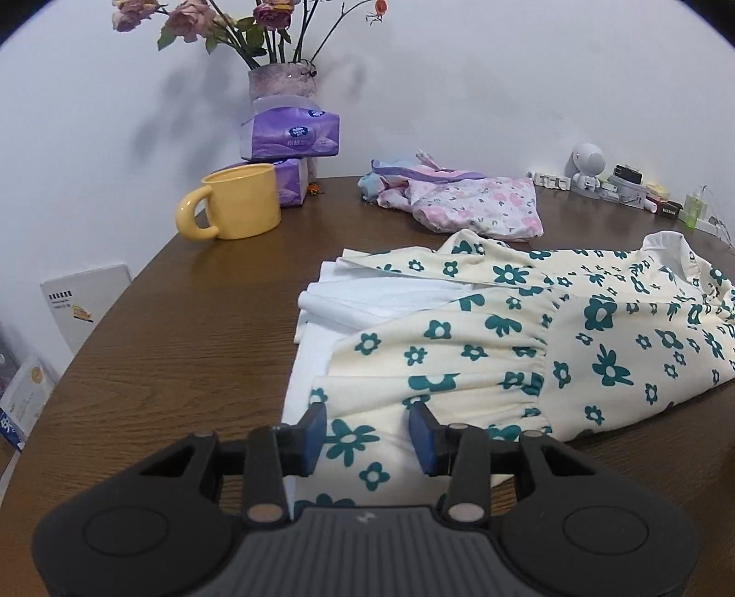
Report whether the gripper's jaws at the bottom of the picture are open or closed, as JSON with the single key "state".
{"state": "open"}
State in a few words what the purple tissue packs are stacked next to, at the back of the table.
a vase of flowers
What's the camera depth reading for pixel (297, 379), in mm? A rough figure will do. Don't use digits.
One hundred eighty-five millimetres
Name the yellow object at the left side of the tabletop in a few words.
a yellow mug
Between pixel (127, 90) and pixel (190, 428), how far is it, in mm? A rough figure will do. Don't use digits.
Eight hundred two millimetres
Pick the nearer of pixel (109, 376) and pixel (127, 90).
Pixel (109, 376)
Compare the depth of the point near (82, 305) and the cream floral dress near (528, 349). Which is farther?
The point near (82, 305)
